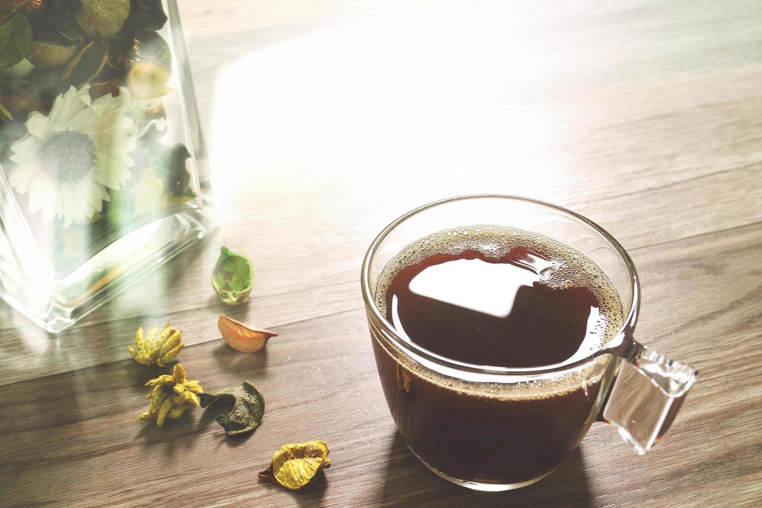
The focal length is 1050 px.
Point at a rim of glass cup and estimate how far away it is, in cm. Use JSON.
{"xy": [481, 368], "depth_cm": 30.0}
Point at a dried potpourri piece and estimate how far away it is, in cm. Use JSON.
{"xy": [297, 464], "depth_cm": 34.6}
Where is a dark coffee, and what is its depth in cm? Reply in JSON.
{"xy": [494, 330], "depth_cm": 33.5}
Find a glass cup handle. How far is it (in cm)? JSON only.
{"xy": [646, 397], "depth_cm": 30.5}
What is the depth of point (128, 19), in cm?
39.9
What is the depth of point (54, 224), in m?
0.401
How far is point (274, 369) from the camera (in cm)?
39.3
